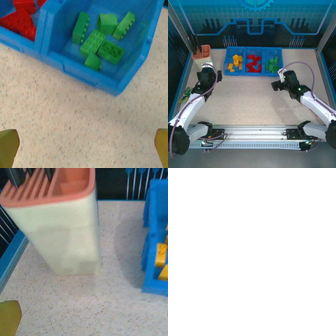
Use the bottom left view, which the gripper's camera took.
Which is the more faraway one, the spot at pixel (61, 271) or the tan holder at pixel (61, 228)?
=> The spot at pixel (61, 271).
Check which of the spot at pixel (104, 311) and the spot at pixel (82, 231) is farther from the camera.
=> The spot at pixel (104, 311).
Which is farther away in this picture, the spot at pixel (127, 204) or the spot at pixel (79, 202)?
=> The spot at pixel (127, 204).
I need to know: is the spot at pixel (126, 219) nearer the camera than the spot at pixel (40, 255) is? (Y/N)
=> N.
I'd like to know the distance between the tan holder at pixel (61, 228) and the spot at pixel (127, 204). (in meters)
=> 0.320m.
